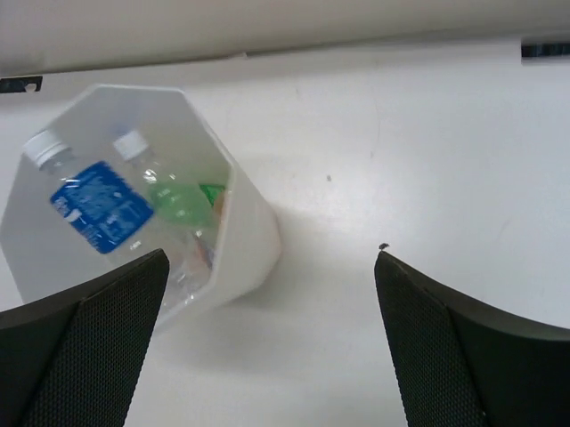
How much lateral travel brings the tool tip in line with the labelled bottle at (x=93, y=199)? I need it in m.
left: 0.156 metres
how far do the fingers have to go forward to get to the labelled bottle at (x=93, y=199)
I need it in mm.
approximately 114 millimetres
